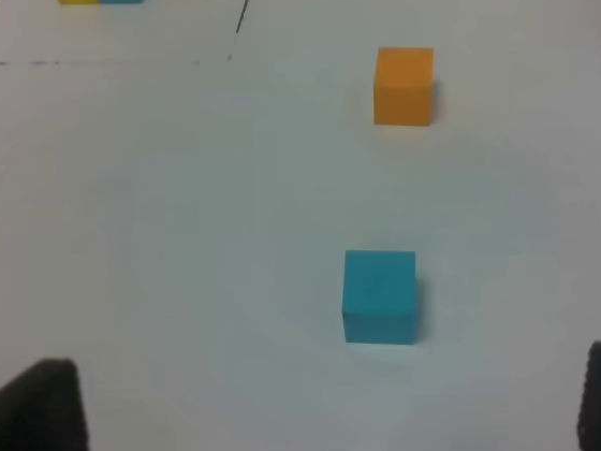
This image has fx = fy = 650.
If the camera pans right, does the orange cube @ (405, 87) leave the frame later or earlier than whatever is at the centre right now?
Later
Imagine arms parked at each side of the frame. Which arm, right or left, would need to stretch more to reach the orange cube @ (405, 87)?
Left
